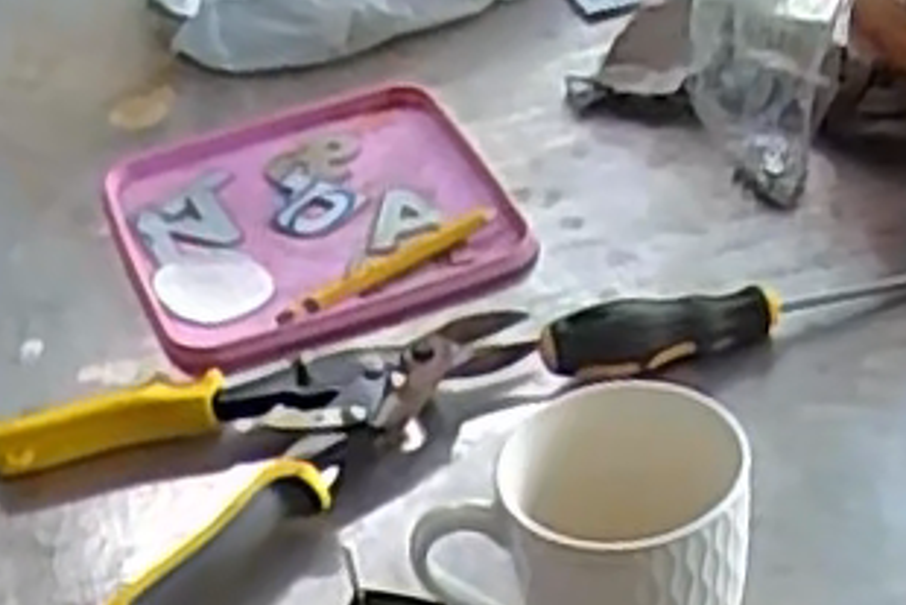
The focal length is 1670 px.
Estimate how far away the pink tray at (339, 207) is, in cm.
84.5
